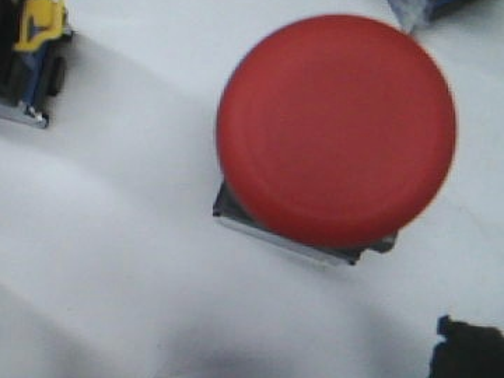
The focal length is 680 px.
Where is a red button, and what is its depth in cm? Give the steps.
Pixel: (335, 126)
Endpoints: (217, 131), (454, 131)
Size in the image = 454 − 217 = 237 px
True size ≈ 3.7 cm
Depth = focal length × true size ÷ size in the image = 680 × 3.7 ÷ 237 = 10.6 cm
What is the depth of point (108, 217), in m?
0.186
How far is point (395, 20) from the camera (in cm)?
18.7
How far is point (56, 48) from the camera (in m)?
0.177
